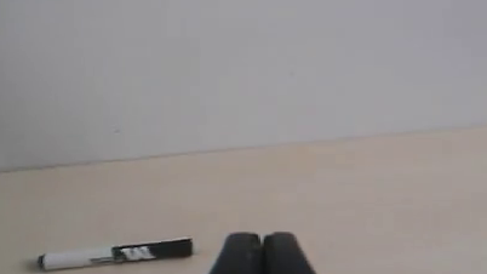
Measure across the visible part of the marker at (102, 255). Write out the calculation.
Actual size ≈ 14.7 cm
Endpoints: (37, 262), (192, 246)
Size in pixels = sqrt((192 - 37)^2 + (262 - 246)^2) = 156 px
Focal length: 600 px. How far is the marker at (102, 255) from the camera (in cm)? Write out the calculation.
Depth = focal length * actual size / size in pixels = 600 * 14.7 / 156 = 56.5 cm
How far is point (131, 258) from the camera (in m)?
0.568
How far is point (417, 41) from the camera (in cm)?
61.0
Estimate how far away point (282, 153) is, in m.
0.682
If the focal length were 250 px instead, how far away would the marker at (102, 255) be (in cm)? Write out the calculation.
Depth = focal length * actual size / size in pixels = 250 * 14.7 / 156 = 23.6 cm
